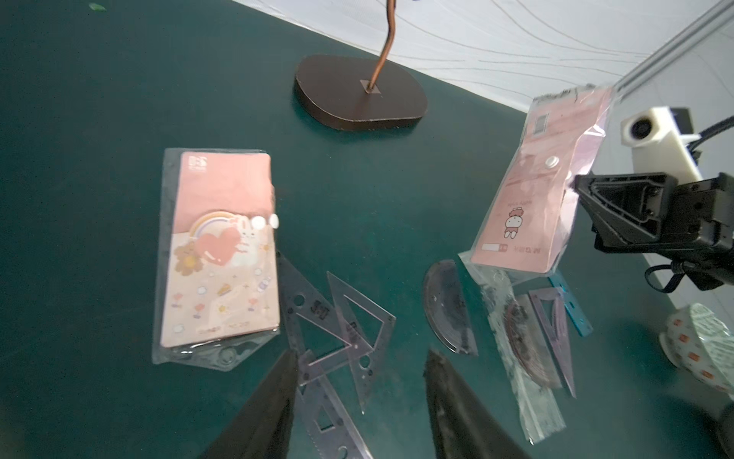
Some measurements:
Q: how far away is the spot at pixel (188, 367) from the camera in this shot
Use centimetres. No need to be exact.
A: 18 centimetres or so.
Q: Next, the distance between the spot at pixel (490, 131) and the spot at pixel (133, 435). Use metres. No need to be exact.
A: It's about 0.59 metres.
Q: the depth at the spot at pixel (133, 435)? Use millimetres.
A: The spot at pixel (133, 435) sits about 152 millimetres away.
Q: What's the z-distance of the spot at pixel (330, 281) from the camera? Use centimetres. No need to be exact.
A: It's 24 centimetres away.
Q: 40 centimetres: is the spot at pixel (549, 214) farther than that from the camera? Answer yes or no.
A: No
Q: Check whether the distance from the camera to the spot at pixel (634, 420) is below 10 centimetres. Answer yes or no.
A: No
